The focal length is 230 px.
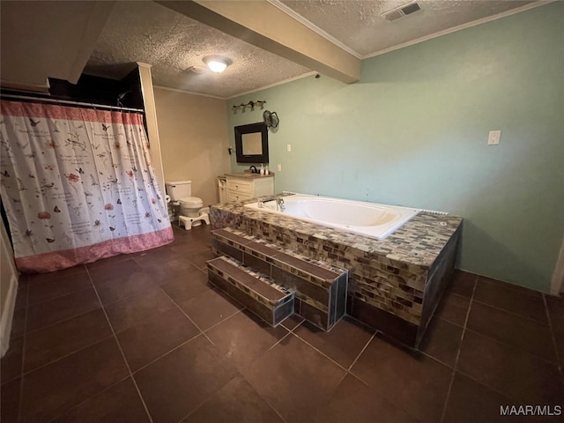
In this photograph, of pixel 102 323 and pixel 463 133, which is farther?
pixel 463 133

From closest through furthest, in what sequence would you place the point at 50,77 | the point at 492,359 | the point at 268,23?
the point at 492,359 < the point at 268,23 < the point at 50,77

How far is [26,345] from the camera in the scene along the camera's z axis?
4.59 ft

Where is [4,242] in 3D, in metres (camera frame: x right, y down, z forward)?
(-2.41, 0.27, 1.99)

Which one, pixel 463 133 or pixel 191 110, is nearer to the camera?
pixel 463 133

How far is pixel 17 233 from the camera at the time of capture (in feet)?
6.98

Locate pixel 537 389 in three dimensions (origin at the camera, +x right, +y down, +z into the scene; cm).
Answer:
(125, 87, 112)

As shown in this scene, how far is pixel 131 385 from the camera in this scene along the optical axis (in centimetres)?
116

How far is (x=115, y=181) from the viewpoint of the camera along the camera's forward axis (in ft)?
8.61

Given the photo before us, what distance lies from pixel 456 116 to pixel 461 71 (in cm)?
37

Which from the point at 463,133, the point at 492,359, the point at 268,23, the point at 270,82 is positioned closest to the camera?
the point at 492,359

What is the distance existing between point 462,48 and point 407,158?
37.9 inches

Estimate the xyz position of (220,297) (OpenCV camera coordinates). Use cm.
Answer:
(-50, 70, 186)

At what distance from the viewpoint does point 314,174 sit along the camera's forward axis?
128 inches

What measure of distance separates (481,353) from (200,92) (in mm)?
4572

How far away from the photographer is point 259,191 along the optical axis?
3711 millimetres

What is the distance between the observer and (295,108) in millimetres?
3291

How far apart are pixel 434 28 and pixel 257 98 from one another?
99.2 inches

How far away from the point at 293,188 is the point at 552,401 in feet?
9.86

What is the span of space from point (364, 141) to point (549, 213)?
5.42 feet

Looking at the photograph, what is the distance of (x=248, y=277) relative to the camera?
71.2 inches

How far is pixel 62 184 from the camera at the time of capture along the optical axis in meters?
2.30

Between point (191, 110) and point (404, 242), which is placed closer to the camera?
point (404, 242)
